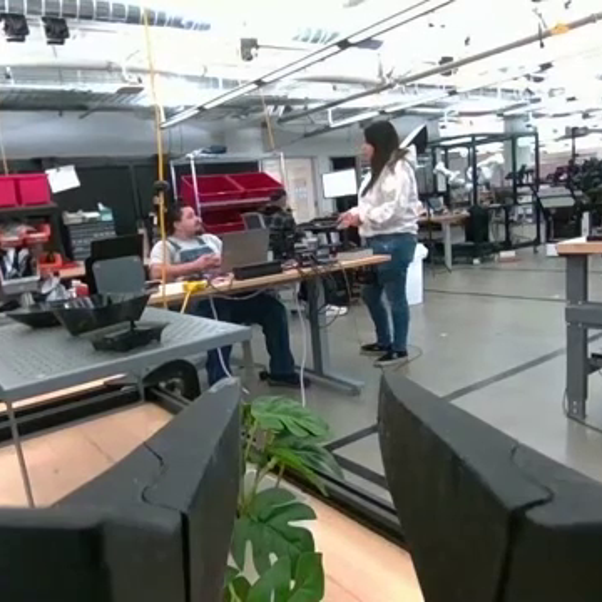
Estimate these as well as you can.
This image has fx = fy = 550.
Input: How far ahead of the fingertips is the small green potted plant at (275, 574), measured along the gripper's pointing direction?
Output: Around 144 mm forward.
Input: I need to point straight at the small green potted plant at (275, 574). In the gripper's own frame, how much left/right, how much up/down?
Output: The gripper should go 4 mm right and 202 mm down.
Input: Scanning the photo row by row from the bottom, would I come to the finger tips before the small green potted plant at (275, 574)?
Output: No.
